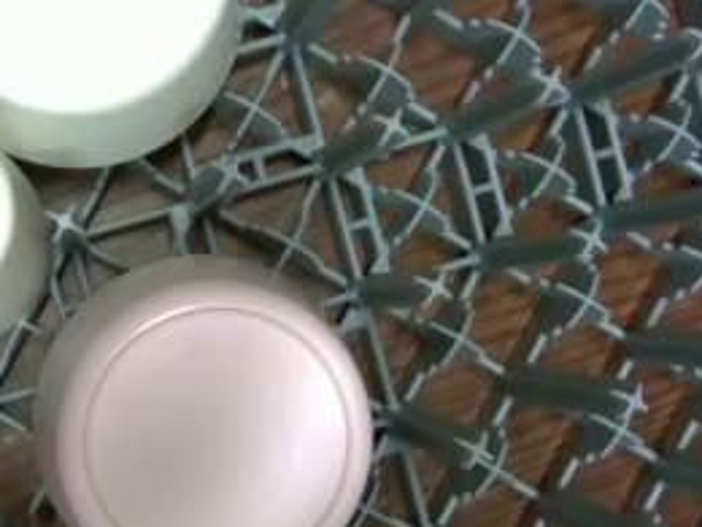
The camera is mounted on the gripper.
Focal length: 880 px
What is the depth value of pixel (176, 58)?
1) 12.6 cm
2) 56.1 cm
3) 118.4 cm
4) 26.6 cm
4
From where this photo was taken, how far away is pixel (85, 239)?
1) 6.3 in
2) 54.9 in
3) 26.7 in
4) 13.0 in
4
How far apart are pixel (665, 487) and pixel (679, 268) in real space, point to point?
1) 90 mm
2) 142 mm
1
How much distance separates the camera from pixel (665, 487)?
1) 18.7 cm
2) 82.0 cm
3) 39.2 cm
3
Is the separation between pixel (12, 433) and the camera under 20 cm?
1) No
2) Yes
1
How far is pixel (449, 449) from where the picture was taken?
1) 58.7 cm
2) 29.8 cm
2
